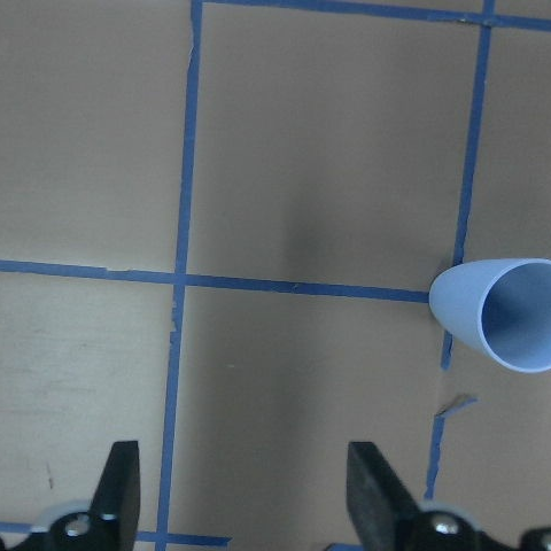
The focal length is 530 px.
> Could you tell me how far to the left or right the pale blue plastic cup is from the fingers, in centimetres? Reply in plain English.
24.3 cm right to line up with the pale blue plastic cup.
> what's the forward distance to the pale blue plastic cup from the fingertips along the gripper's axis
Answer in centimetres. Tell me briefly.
29.9 cm from the fingertips.
